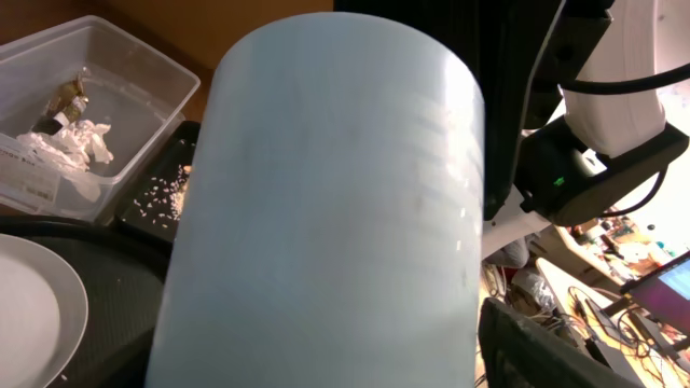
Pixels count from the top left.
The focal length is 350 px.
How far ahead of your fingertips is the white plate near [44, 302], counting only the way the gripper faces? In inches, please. ~7.9 inches
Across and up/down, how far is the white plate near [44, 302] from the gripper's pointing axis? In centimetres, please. Left 30.9 centimetres, then down 18.4 centimetres
